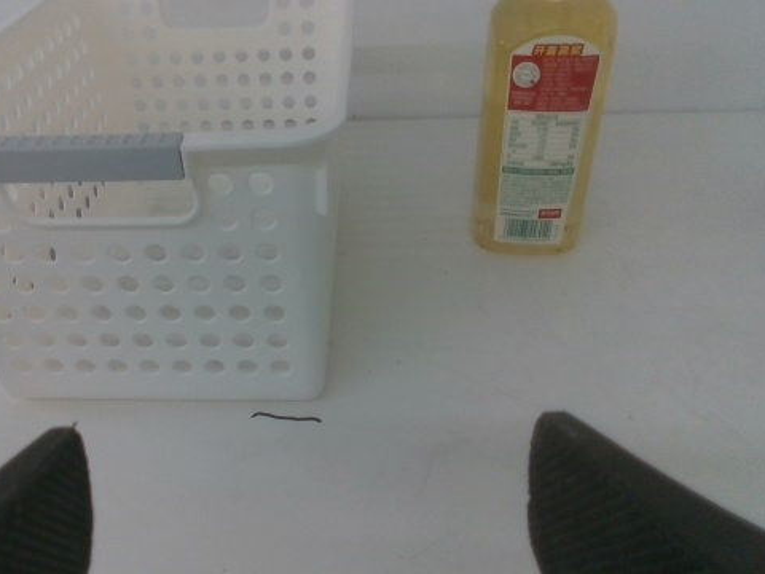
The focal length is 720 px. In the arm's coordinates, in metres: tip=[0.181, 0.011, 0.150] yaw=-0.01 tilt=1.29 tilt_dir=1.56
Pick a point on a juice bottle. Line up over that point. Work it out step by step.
Juice bottle: pixel (547, 129)
Going straight down, the gripper lands: below the picture
Offset right in the picture ≈ 0.130 m
Offset up in the picture ≈ 0.265 m
Picture right, in the arm's axes = (cos(yaw), sin(yaw)) = (cos(-0.01), sin(-0.01)) = (1.000, -0.010)
Picture up, in the arm's axes = (-sin(yaw), cos(yaw)) = (0.010, 1.000)
Move = offset right × picture right + offset up × picture up = 0.130 × (1.000, -0.010) + 0.265 × (0.010, 1.000) = (0.133, 0.264) m
New position = tip + move = (0.181, 0.011) + (0.133, 0.264) = (0.314, 0.275) m
Distance to move = √(0.133² + 0.264²) = 0.296 m
Already lined up (within 0.02 m)? 0.296 ≥ 0.02, so no
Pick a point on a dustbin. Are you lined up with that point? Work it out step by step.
Dustbin: pixel (121, 254)
Going straight down, the gripper lands: below the picture
Offset right in the picture ≈ -0.069 m
Offset up in the picture ≈ 0.160 m
Picture right, in the arm's axes = (cos(yaw), sin(yaw)) = (cos(-0.01), sin(-0.01)) = (1.000, -0.010)
Picture up, in the arm's axes = (-sin(yaw), cos(yaw)) = (0.010, 1.000)
Move = offset right × picture right + offset up × picture up = -0.069 × (1.000, -0.010) + 0.160 × (0.010, 1.000) = (-0.067, 0.161) m
New position = tip + move = (0.181, 0.011) + (-0.067, 0.161) = (0.114, 0.172) m
Distance to move = √((-0.067)² + 0.161²) = 0.174 m
Lined up (within 0.02 m)? 0.174 ≥ 0.02, so no
